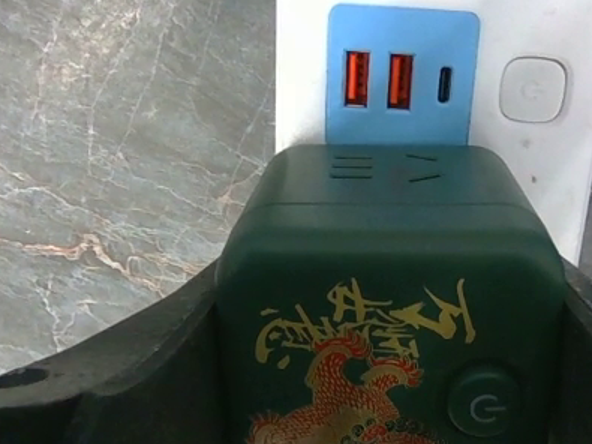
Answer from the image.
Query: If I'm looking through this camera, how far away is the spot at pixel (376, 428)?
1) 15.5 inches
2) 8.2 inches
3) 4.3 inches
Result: 3
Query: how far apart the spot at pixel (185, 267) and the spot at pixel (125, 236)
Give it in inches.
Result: 0.8 inches
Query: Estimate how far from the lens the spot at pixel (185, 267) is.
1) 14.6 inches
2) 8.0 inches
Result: 2
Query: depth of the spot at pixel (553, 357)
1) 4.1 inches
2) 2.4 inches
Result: 1
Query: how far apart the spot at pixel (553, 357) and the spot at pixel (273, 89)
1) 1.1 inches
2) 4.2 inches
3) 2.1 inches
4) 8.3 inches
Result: 2
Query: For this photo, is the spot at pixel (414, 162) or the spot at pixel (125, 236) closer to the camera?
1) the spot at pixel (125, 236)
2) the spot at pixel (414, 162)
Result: 2
